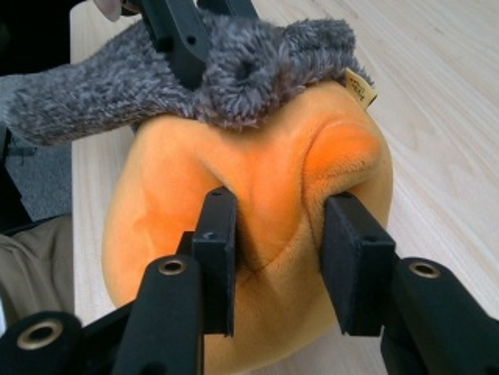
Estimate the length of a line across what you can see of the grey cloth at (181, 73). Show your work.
Physical size ≈ 13.3 cm
Endpoints: (24, 86), (355, 59)
Size in the image = √((355 - 24)² + (86 - 59)²) = 332 px
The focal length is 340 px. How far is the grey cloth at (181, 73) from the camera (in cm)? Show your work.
Depth = focal length × physical size / size in the image = 340 × 13.3 / 332 = 13.6 cm
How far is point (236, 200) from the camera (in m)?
0.091
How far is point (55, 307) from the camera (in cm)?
27.3
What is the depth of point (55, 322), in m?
0.054
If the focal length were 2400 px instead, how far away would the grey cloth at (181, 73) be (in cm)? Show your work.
Depth = focal length × physical size / size in the image = 2400 × 13.3 / 332 = 96.1 cm
